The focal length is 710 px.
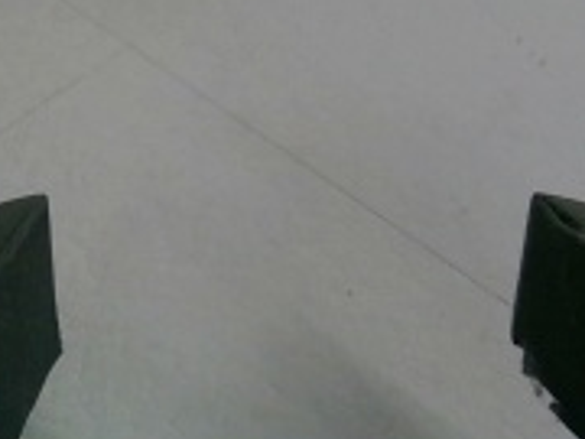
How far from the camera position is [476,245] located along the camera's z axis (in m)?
0.157

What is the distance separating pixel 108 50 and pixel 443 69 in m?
0.087

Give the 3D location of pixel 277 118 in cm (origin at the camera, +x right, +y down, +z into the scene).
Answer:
(-0.4, -2.5, 17.2)

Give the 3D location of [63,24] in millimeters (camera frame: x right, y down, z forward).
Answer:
(-61, -52, 183)

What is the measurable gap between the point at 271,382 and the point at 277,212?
0.039 m

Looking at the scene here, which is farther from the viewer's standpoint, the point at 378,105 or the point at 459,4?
the point at 459,4

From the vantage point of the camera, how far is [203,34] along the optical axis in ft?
0.610

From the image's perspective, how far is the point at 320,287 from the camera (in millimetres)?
146

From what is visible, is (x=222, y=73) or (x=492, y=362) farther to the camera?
(x=222, y=73)

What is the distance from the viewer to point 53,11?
185mm

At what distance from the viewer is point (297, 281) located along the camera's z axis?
0.147 m

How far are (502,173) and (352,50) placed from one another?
0.051 meters

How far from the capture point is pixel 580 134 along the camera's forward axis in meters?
0.179

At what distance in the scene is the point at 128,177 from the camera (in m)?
0.157

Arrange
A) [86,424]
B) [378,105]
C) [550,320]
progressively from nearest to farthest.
[550,320]
[86,424]
[378,105]

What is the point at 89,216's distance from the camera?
0.491 ft

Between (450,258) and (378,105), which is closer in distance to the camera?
(450,258)

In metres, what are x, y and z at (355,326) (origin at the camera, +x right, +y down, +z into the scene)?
(0.012, 0.021, 0.142)

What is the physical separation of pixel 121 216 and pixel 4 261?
0.076 meters

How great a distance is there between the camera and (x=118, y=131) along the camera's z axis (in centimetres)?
16.4

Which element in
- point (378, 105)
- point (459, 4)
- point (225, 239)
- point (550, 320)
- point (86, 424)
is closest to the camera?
point (550, 320)

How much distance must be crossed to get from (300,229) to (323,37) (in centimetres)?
6.2
